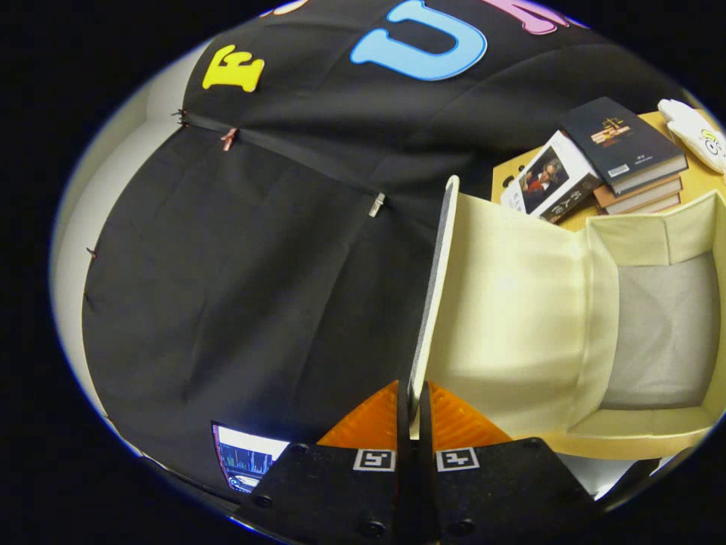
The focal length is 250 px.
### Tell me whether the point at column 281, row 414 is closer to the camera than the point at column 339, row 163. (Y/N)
Y

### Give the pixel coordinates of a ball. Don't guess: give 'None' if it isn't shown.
None

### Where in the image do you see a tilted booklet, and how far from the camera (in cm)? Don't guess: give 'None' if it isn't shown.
column 549, row 178, 34.1cm

